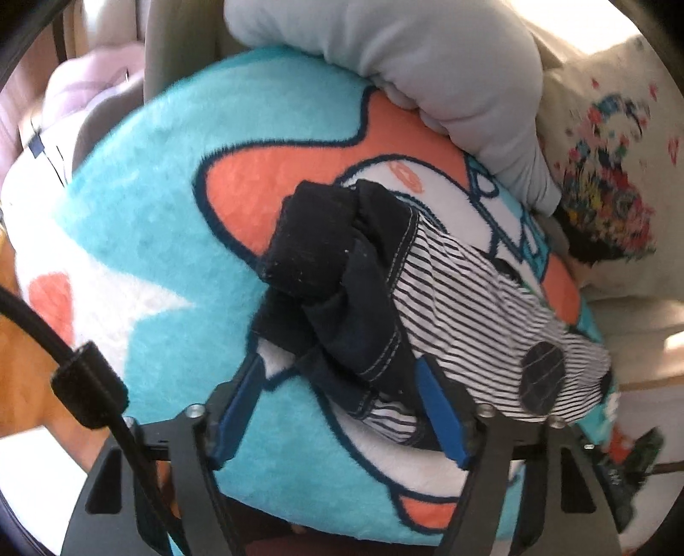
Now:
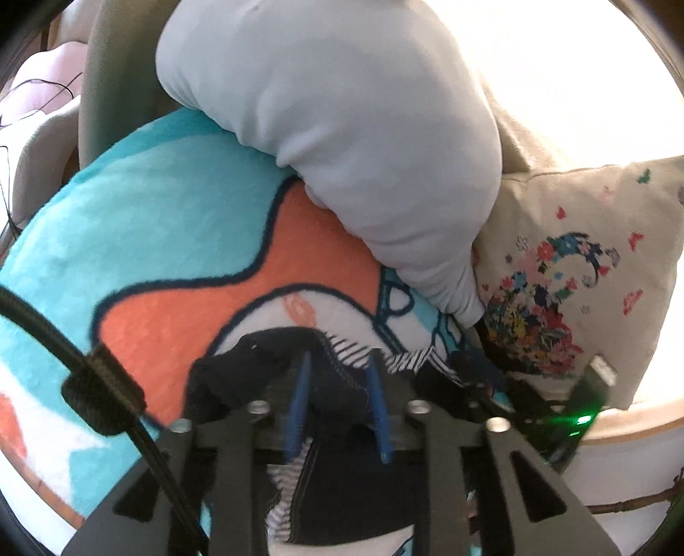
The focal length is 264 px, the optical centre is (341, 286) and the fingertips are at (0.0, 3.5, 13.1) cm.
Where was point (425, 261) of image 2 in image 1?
[501, 131]
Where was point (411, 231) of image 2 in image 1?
[484, 98]
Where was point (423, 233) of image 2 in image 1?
[493, 102]
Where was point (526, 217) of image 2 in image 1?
[571, 93]
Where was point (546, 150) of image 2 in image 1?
[568, 47]
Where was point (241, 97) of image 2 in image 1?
[329, 12]
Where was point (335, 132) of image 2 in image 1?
[410, 24]
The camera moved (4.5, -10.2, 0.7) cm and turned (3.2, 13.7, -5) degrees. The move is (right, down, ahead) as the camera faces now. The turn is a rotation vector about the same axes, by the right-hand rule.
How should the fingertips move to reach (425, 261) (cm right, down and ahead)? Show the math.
Match in image 1: (501, 131)
Lens distortion: too large to triangulate
Depth ≈ 21.9 cm
Right of the camera ≈ 7.3 cm
Down from the camera ≈ -2.1 cm
Offset = (right, down, depth) - fingertips = (7.3, -2.1, 21.9) - (0.0, 3.5, 13.1) = (7.3, -5.6, 8.8) cm
Between the fingers? no
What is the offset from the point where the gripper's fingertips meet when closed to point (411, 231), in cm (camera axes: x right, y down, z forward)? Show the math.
Match in image 1: (484, 98)
Lens distortion: too large to triangulate
Depth ≈ 18.9 cm
Right of the camera ≈ 5.3 cm
Down from the camera ≈ -4.1 cm
Offset = (right, down, depth) - fingertips = (5.3, -4.1, 18.9) - (0.0, 3.5, 13.1) = (5.3, -7.6, 5.8) cm
Between the fingers? no
